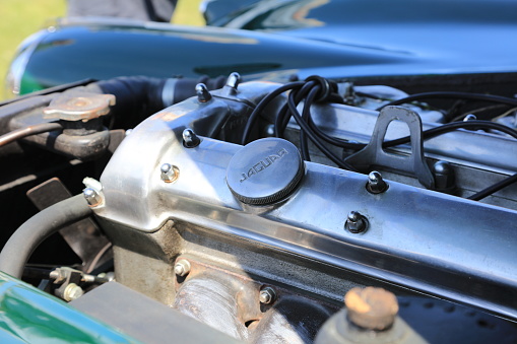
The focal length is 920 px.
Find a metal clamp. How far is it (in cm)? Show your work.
Pixel: (393, 158)
Edge pixels: (373, 132), (434, 179)
Apparent size = √((434 − 373)² + (179 − 132)²) = 77 px
Actual size ≈ 7.1 cm
Distance = focal length × actual size / apparent size = 920 × 7.1 / 77 = 84.8 cm
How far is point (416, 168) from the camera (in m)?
0.83
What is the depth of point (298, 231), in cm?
75.1
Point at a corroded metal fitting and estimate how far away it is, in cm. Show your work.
Pixel: (79, 107)
Edge pixels: (43, 111), (114, 102)
Apparent size = √((114 − 43)² + (111 − 102)²) = 72 px
Actual size ≈ 7.1 cm
Distance = focal length × actual size / apparent size = 920 × 7.1 / 72 = 90.7 cm
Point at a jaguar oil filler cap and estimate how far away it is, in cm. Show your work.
Pixel: (264, 172)
Edge pixels: (229, 187), (300, 155)
Apparent size = √((300 − 229)² + (187 − 155)²) = 78 px
Actual size ≈ 6.5 cm
Distance = focal length × actual size / apparent size = 920 × 6.5 / 78 = 76.7 cm
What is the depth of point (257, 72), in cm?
119.5
